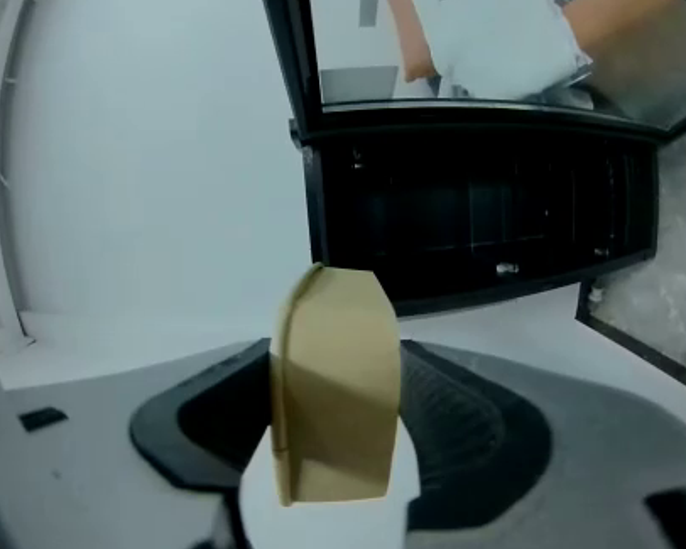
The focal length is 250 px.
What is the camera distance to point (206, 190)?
0.763 metres

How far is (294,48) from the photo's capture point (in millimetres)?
208

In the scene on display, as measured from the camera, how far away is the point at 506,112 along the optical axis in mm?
339

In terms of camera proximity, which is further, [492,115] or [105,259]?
[105,259]

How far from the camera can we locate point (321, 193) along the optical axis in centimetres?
46.5

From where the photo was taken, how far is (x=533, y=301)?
85.0cm

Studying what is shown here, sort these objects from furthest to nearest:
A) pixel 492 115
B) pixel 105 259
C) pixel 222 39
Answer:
pixel 105 259
pixel 222 39
pixel 492 115

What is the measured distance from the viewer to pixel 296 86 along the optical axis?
270 millimetres

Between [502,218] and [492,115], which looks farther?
[502,218]

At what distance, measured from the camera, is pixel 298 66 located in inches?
9.34

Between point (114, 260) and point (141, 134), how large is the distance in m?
0.513

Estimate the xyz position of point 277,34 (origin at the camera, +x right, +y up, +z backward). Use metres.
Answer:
(-0.067, 0.241, -0.184)

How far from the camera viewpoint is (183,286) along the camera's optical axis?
863 mm

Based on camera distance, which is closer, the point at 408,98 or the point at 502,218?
the point at 408,98

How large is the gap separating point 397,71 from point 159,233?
3.018 feet

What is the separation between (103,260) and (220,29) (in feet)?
3.314

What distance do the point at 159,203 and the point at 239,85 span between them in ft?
1.648

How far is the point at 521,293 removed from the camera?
50.8 centimetres

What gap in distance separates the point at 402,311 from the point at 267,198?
22.10 inches

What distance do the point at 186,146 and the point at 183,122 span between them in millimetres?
87

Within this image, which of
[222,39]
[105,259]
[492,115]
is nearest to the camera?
[492,115]

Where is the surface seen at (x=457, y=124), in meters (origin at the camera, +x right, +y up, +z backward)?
(0.195, 0.244, -0.357)

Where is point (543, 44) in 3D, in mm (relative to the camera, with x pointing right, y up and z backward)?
(378, 397, -277)
